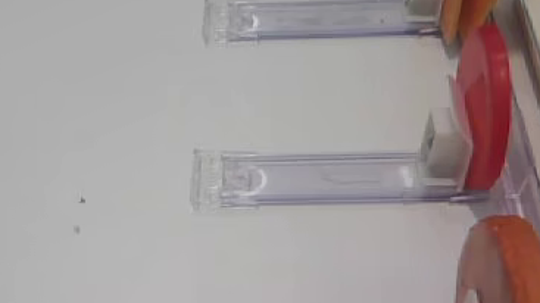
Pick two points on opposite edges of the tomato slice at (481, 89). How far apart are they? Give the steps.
Actual size: about 8.2 cm
Endpoints: (476, 29), (491, 189)
Size in the image = sqrt((491 - 476)^2 + (189 - 29)^2) = 161 px
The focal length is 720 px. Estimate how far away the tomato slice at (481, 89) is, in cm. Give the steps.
Depth = focal length * actual size / size in the image = 720 * 8.2 / 161 = 36.7 cm
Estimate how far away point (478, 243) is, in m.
0.290
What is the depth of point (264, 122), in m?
0.448
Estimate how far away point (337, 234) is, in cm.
39.5
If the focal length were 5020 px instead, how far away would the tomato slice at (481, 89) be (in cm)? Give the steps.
Depth = focal length * actual size / size in the image = 5020 * 8.2 / 161 = 255.7 cm
